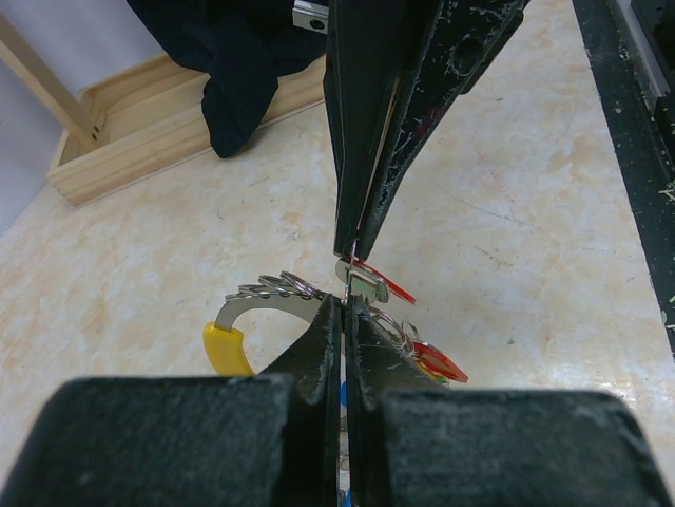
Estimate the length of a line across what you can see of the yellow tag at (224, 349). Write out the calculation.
True span ~ 1.7 cm
Endpoints: (206, 355), (242, 345)
Apparent span = sqrt((242 - 206)**2 + (355 - 345)**2) = 37 px
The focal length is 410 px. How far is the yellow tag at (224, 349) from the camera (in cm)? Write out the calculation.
Depth = focal length * true span / apparent span = 410 * 1.7 / 37 = 18.8 cm
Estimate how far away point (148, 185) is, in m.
0.505
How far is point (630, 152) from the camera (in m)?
0.343
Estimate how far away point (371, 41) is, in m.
0.109
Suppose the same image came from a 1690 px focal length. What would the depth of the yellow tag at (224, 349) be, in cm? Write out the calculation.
Depth = focal length * true span / apparent span = 1690 * 1.7 / 37 = 77.6 cm
